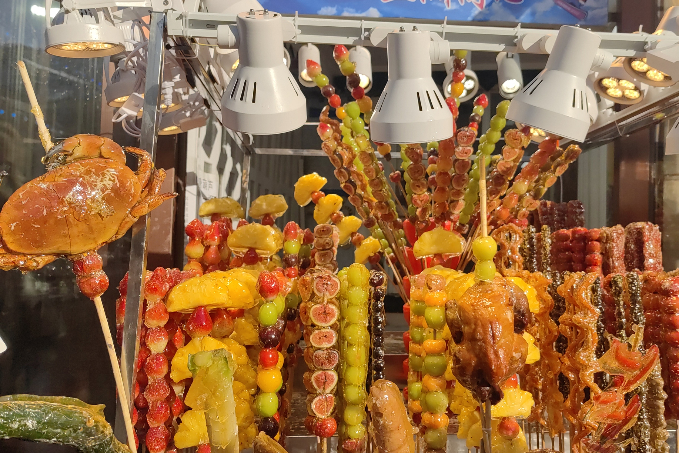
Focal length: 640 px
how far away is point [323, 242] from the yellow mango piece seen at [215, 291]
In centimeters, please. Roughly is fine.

18 centimetres

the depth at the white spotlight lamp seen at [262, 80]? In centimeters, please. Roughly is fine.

68 centimetres

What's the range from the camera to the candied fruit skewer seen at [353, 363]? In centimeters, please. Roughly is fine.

71 centimetres

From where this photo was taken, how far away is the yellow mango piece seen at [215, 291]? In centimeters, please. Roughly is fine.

69 centimetres

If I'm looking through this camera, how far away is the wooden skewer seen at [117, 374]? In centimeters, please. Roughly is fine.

62 centimetres

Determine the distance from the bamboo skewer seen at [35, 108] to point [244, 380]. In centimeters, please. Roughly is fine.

36 centimetres

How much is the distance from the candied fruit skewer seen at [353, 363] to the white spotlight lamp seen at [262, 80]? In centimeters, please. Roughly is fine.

32 centimetres

